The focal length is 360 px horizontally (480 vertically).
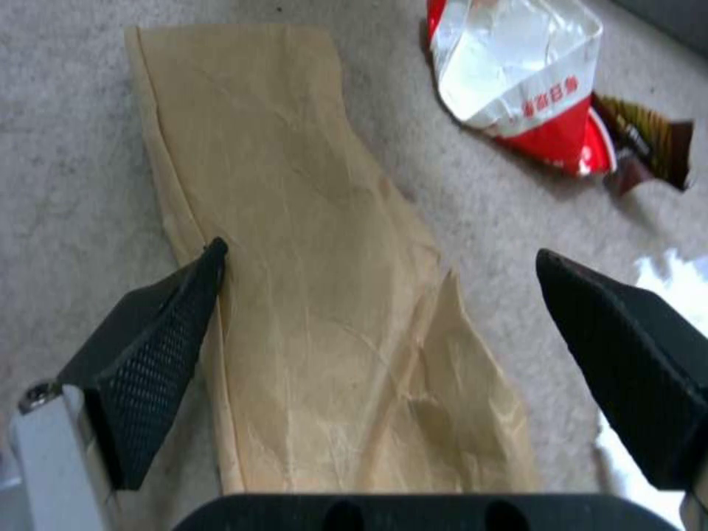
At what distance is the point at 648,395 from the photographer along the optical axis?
77 millimetres

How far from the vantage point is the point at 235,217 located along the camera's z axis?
145 millimetres

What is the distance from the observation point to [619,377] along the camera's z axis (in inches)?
3.34

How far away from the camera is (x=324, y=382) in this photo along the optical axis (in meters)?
0.129
